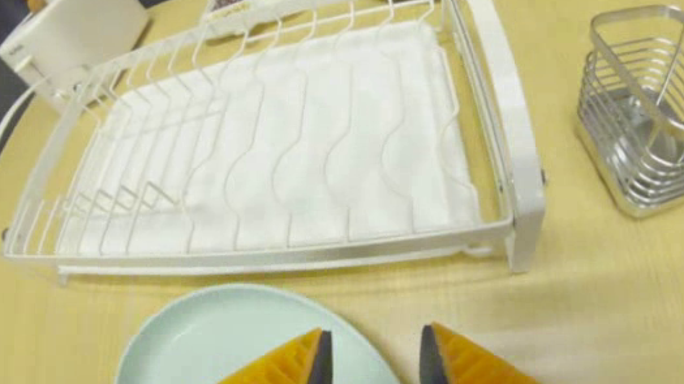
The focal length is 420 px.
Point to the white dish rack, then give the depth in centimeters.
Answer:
[278, 145], 32.5 centimeters

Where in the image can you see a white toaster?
[82, 25]

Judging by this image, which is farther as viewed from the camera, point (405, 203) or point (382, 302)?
point (405, 203)

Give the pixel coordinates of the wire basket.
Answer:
[662, 106]

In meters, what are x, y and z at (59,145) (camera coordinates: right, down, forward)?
(-0.281, -0.047, 0.343)

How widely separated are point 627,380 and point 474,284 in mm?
111

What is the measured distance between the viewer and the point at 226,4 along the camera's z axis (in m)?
0.527

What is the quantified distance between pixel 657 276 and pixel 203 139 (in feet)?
1.195

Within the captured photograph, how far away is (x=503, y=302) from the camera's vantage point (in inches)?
8.24

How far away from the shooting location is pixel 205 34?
0.375 meters

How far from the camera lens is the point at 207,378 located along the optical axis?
0.751ft

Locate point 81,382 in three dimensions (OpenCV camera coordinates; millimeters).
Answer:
(-217, 181, 258)

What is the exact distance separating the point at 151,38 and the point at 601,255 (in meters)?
0.659

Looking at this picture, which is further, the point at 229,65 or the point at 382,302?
the point at 229,65

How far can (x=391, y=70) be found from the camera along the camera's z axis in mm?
340

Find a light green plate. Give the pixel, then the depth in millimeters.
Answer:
(199, 353), 239 millimeters

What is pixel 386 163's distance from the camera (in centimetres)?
28.4

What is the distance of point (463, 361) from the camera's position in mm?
117

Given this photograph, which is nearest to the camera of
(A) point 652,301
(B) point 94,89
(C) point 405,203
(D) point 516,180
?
(D) point 516,180

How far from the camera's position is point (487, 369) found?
11.0 centimetres

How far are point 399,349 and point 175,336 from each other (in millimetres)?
147
